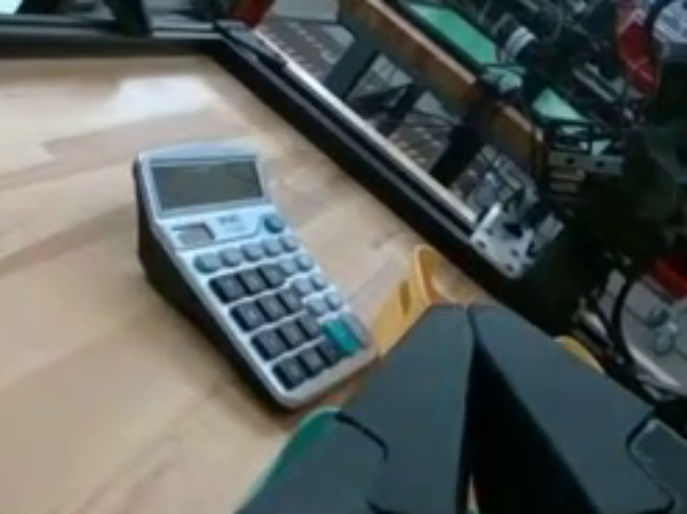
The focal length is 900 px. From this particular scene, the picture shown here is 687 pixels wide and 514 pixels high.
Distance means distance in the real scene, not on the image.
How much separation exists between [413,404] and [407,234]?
683 mm

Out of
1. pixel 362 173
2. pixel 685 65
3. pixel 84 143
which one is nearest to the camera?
pixel 84 143

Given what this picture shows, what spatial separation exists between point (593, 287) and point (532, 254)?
0.105 metres

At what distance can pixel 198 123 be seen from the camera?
661 millimetres

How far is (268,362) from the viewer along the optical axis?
0.438 metres

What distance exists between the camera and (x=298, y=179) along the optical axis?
704 mm

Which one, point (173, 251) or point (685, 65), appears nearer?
point (173, 251)

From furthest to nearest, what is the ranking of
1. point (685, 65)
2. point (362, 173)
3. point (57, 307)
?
point (362, 173)
point (685, 65)
point (57, 307)

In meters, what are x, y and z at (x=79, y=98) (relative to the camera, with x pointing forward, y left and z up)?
(0.569, 0.165, 0.100)

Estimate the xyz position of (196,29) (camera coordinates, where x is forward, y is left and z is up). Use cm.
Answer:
(77.8, 12.7, 19.9)

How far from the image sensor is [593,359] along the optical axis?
0.760 m

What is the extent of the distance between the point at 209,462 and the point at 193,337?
79 millimetres

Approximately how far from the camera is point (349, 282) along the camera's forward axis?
2.001 ft

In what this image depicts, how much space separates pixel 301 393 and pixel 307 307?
2.68 inches

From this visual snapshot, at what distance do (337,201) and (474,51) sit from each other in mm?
1380

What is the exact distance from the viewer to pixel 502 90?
185.9 cm

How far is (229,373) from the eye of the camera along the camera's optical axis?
43.7 centimetres

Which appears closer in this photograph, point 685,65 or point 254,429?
point 254,429

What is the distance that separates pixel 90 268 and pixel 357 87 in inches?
60.31

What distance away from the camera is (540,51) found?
1845 millimetres

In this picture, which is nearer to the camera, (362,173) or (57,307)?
(57,307)

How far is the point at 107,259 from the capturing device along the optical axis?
44.9 centimetres

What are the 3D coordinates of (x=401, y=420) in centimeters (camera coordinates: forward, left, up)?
(7.5, -0.5, -1.3)
